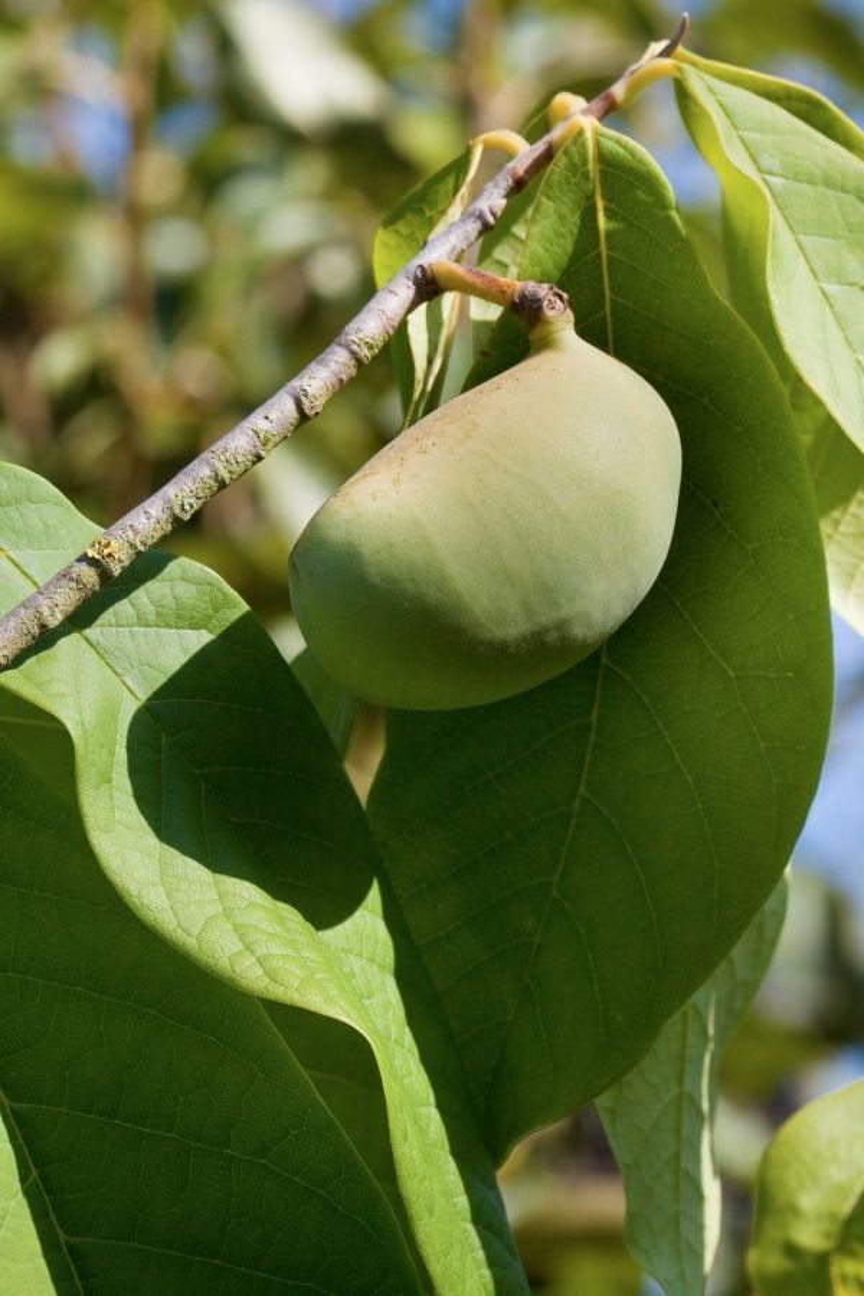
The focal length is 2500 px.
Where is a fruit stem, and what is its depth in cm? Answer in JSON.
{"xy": [496, 290], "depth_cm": 49.4}
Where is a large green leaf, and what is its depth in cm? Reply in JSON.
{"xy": [635, 735], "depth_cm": 51.2}
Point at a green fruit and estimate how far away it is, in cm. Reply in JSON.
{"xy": [493, 534], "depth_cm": 45.4}
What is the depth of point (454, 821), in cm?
52.0
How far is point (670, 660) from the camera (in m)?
0.510
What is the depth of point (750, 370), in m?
0.502
